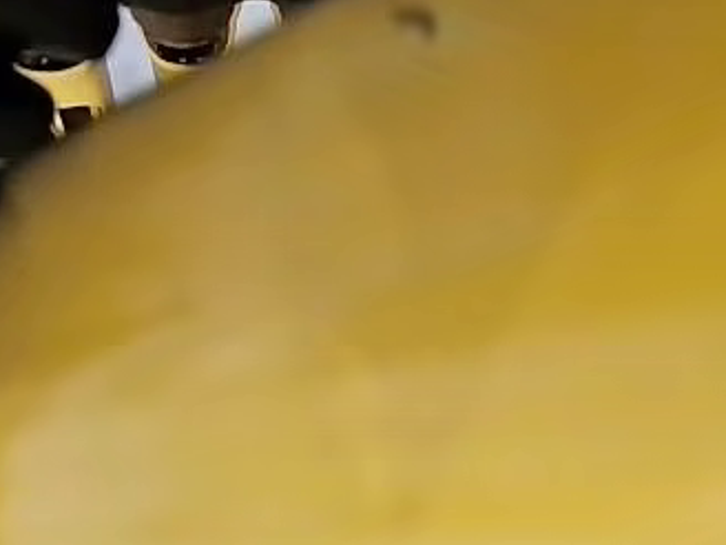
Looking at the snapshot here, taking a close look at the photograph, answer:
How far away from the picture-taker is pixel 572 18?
0.048 metres

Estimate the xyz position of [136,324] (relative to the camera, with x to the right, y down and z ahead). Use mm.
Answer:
(-20, 5, 60)

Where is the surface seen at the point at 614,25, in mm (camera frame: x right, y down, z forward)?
(16, -15, 48)

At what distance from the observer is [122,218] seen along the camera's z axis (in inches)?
2.37

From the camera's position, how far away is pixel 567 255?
5.0cm

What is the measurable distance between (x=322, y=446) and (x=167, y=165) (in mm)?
27

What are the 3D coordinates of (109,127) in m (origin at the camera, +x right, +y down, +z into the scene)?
(-0.022, -0.013, 0.061)

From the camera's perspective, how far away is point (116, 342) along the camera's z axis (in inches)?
2.38

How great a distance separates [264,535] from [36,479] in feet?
0.081

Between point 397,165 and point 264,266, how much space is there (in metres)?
0.014

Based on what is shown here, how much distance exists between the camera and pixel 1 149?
5.9 centimetres

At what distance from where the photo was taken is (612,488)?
5.1cm

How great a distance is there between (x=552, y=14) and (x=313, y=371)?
3.0cm

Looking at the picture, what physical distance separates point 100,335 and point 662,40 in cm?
4.9

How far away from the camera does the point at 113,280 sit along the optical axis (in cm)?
6.1

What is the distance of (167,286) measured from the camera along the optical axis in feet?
0.193

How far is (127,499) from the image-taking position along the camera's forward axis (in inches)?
2.36

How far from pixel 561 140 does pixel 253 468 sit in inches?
1.34
